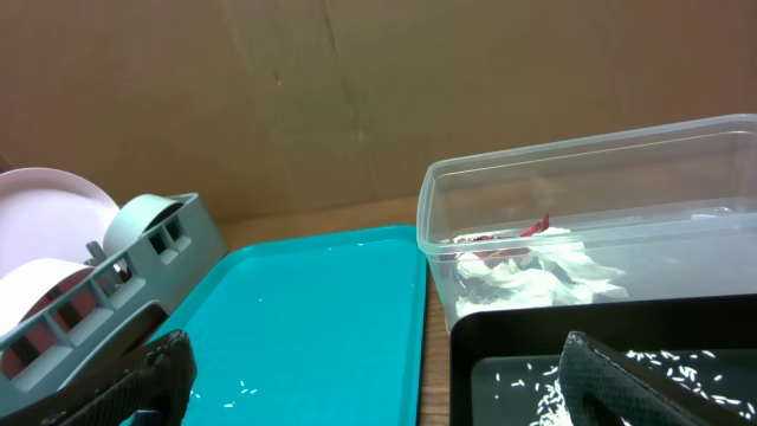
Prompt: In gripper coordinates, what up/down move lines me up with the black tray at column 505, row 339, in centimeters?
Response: down 14.5

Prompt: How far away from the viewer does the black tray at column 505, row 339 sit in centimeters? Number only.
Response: 30.1

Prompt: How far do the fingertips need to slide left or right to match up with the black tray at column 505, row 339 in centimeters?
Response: right 10.1

